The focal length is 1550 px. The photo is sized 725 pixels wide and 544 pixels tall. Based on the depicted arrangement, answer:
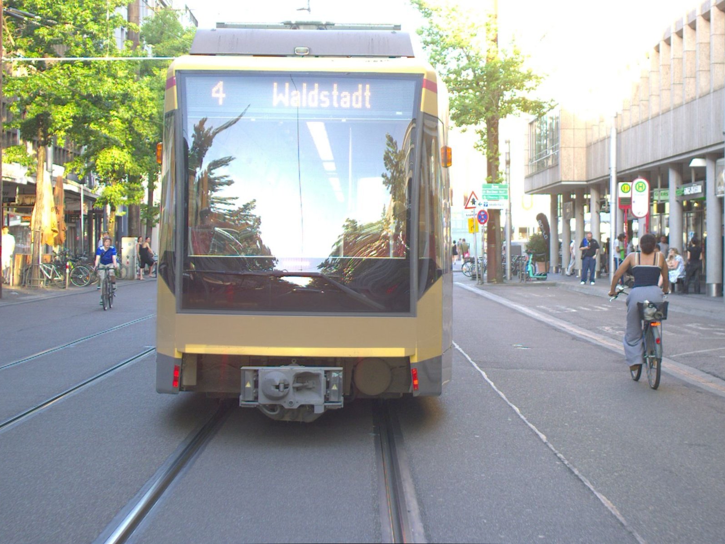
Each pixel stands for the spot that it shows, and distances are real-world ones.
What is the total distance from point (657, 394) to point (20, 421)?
6.86 m

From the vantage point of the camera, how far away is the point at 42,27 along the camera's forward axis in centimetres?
4668

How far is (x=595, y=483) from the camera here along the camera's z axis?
10064mm

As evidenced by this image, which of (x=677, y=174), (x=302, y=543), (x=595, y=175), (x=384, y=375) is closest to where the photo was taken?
(x=302, y=543)

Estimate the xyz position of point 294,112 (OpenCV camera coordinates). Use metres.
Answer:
(-0.52, -1.22, 12.02)

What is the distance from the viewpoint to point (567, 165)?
6486 centimetres

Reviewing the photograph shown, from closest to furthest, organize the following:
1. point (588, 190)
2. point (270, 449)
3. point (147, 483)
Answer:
point (147, 483)
point (270, 449)
point (588, 190)

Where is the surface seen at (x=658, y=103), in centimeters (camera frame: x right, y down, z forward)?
(951, -539, 4991)

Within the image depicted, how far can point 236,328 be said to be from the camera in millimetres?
11423

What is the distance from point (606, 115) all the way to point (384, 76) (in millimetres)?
51011

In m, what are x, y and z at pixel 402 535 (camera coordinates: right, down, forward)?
(0.21, 1.38, 8.19)

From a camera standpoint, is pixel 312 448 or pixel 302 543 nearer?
pixel 302 543

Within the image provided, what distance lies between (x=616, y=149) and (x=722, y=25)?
666 inches

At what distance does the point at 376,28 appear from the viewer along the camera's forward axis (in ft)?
45.5

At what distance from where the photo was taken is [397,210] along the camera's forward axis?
17.0 m

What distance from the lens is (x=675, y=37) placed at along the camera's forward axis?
4657cm

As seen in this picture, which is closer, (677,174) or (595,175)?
(677,174)

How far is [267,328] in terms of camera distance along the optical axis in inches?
443

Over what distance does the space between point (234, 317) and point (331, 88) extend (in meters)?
2.00

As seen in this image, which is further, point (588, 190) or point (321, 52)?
point (588, 190)

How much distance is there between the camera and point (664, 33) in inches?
1897

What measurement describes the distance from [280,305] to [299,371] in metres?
0.50

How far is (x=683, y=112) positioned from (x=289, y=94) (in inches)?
1373
